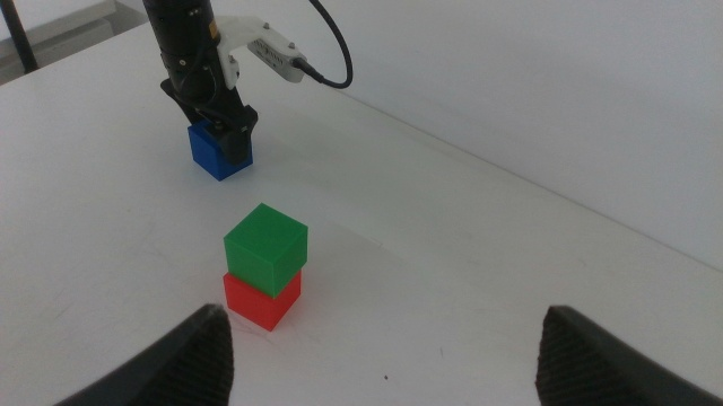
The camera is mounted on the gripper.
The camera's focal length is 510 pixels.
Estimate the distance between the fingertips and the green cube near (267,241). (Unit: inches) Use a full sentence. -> The Euclidean distance from the gripper fingertips to the green cube near (267,241) is 12.6 in.
